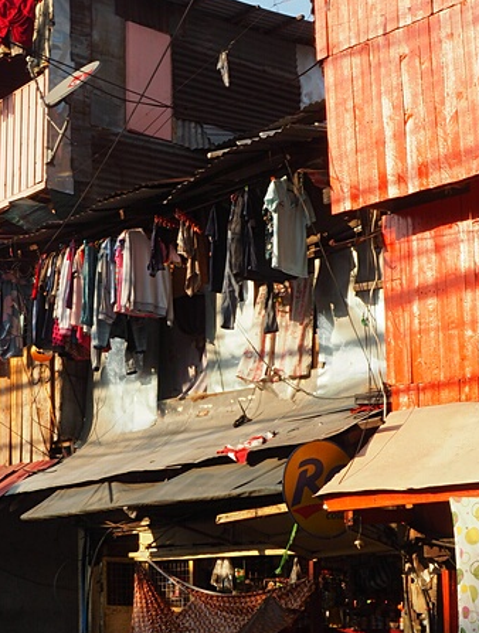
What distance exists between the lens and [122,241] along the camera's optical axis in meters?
14.0

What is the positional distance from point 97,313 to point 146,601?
3.52 meters

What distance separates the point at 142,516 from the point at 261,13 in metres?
9.17

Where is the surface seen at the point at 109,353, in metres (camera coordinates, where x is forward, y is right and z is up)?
(16.09, -1.78, -0.50)

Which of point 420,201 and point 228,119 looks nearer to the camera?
point 420,201

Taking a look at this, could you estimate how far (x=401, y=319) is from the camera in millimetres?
11641

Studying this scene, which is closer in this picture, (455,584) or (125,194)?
(455,584)

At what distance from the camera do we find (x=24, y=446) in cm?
1709

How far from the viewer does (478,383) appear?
10852mm

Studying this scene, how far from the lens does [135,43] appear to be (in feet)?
59.6

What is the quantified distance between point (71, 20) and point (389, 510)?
9.66 m

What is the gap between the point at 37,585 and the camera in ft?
58.7

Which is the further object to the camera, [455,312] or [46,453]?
[46,453]

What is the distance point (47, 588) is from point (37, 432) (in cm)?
279

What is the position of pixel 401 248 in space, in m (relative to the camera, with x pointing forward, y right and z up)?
(11.75, 1.60, 0.67)

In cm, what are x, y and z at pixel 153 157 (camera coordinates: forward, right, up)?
(1771, -128, 236)

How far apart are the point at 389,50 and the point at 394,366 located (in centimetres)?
308

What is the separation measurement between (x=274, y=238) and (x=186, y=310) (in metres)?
2.97

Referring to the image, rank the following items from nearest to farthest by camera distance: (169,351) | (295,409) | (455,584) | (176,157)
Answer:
(455,584) → (295,409) → (169,351) → (176,157)

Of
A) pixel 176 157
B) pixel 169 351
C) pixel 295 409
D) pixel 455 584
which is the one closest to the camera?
pixel 455 584

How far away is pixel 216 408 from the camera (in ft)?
46.7

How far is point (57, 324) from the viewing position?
14989 mm

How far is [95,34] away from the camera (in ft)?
57.9
